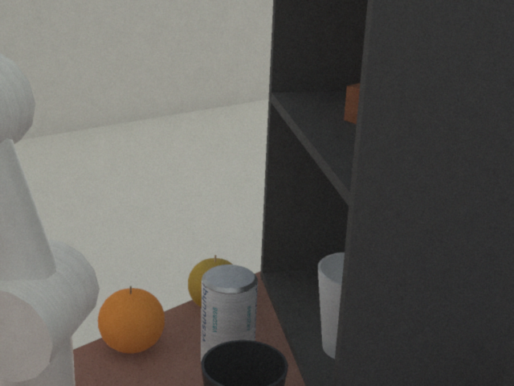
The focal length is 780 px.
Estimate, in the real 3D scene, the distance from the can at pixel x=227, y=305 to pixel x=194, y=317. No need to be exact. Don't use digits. eighteen centimetres
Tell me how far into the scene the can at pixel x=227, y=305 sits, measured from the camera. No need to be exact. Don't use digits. ninety centimetres
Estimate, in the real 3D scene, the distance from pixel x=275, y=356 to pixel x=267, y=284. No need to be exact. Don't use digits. thirty-two centimetres
